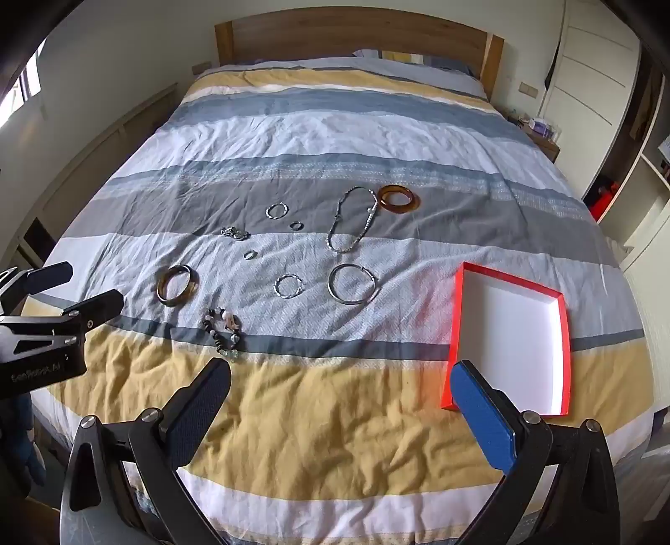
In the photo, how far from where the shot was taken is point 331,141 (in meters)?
0.594

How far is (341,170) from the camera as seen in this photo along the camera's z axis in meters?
0.517

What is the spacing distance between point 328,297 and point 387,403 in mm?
161

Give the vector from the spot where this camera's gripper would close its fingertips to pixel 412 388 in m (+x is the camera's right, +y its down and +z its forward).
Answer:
(0.087, 0.089, 0.159)

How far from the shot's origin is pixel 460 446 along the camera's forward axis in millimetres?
246

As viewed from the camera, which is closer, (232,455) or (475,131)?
(232,455)

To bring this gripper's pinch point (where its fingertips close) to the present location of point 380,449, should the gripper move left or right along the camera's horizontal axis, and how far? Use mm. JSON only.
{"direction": "right", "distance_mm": 44}

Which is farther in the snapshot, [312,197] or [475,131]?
[475,131]

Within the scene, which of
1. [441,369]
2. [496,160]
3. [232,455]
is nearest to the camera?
[232,455]

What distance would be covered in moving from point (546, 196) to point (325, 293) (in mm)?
665

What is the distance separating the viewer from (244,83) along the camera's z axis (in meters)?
0.937

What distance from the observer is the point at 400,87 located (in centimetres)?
94.6

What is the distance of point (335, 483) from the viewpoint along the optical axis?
225mm

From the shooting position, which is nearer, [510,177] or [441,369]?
[441,369]

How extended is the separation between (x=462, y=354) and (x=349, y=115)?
0.774 meters

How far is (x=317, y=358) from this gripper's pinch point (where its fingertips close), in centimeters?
18.6

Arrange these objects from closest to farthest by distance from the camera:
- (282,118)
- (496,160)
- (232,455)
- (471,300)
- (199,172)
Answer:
(232,455) < (471,300) < (199,172) < (496,160) < (282,118)

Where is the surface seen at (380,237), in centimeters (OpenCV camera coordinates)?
(6.6, -8.0, 41.7)

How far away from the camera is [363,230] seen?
1.390ft

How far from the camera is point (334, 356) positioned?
0.307m

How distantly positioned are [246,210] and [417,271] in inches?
12.78

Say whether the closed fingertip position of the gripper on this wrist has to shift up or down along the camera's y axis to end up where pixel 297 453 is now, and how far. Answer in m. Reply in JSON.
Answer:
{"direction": "down", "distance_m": 0.147}

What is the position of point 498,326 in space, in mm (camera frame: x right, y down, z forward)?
(236, 61, 331)

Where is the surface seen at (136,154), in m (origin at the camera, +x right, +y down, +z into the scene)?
(-0.755, -0.483, 0.636)

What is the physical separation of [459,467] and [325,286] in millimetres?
303

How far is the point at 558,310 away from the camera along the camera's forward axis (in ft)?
1.052

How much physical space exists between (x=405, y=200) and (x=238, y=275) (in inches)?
13.19
